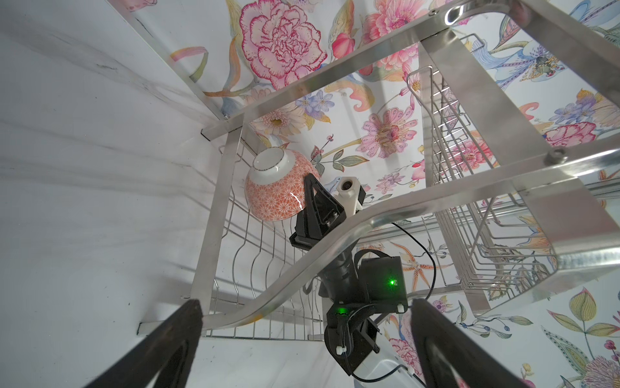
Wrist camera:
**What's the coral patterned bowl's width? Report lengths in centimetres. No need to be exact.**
About 8 cm, judging by the image.

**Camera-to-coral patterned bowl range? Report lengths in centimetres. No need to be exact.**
29 cm from the camera.

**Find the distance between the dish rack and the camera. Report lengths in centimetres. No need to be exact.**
The camera is 14 cm from the dish rack.

